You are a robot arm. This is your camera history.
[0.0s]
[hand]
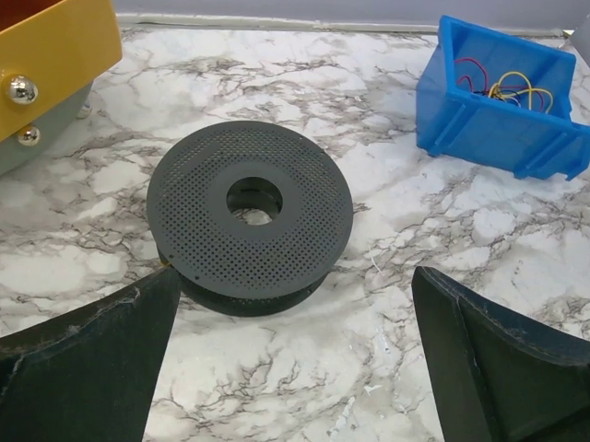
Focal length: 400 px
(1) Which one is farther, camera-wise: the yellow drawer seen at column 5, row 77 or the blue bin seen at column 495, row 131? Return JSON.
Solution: {"answer": "blue bin"}
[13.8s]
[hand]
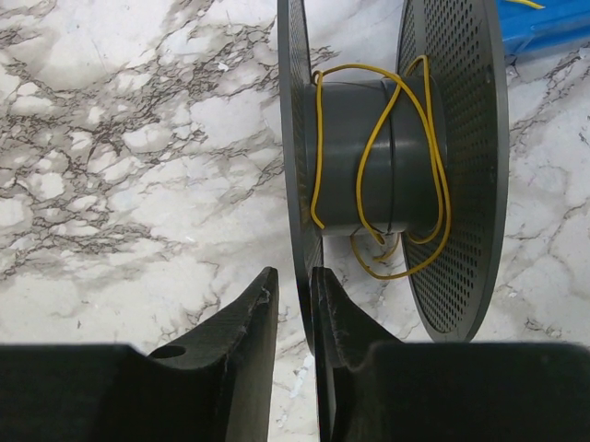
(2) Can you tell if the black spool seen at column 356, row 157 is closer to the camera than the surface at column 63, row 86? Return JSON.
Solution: {"answer": true}
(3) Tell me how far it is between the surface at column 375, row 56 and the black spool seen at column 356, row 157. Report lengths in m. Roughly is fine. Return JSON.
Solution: {"answer_m": 0.17}
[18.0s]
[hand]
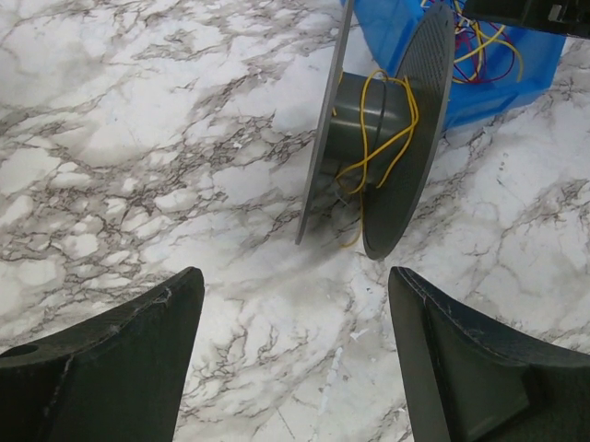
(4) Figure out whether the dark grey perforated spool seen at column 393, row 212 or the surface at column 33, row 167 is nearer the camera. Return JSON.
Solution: {"answer": "dark grey perforated spool seen at column 393, row 212"}
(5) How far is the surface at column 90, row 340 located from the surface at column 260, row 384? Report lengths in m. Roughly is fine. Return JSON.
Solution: {"answer_m": 0.30}
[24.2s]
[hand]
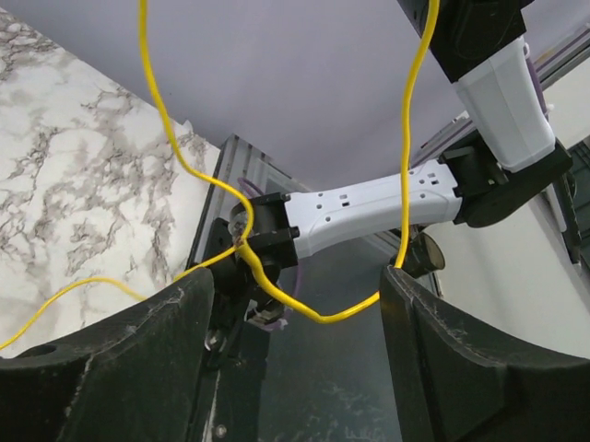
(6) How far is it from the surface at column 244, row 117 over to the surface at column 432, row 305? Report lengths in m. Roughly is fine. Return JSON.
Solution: {"answer_m": 0.65}
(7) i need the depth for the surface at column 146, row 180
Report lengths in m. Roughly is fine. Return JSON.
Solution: {"answer_m": 0.55}
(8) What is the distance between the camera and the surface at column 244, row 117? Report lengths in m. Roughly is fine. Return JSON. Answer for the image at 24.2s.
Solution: {"answer_m": 0.71}
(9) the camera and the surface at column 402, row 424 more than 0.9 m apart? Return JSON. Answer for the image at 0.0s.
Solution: {"answer": false}
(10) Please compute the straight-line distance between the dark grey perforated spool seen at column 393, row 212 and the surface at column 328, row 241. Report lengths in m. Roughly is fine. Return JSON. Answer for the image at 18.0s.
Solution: {"answer_m": 0.12}
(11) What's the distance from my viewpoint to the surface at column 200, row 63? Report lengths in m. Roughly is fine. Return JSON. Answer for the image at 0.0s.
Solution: {"answer_m": 0.56}
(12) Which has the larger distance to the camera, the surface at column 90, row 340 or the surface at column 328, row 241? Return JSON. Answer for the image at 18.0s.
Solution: {"answer": "surface at column 328, row 241"}
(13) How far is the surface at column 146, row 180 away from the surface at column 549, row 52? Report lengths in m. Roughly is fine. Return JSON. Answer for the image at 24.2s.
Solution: {"answer_m": 0.63}
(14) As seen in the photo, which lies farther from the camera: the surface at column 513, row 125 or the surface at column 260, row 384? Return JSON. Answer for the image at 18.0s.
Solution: {"answer": "surface at column 513, row 125"}
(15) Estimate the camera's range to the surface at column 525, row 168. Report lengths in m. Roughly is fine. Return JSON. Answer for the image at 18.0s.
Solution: {"answer_m": 0.43}
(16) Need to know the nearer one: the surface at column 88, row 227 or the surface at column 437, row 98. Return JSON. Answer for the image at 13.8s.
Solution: {"answer": "surface at column 437, row 98"}
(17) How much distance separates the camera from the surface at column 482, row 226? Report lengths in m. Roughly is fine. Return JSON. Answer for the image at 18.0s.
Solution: {"answer_m": 0.41}
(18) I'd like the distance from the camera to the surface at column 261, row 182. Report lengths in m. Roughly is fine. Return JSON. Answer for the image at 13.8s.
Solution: {"answer_m": 0.32}
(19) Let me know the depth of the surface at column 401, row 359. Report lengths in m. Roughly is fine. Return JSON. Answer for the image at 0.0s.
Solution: {"answer_m": 0.41}
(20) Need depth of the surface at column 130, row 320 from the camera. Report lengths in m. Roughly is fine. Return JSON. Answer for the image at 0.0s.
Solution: {"answer_m": 0.11}
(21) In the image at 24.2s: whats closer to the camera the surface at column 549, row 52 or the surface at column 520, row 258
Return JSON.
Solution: {"answer": "surface at column 549, row 52"}
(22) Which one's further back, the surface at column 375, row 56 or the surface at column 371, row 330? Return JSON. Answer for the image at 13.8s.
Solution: {"answer": "surface at column 375, row 56"}
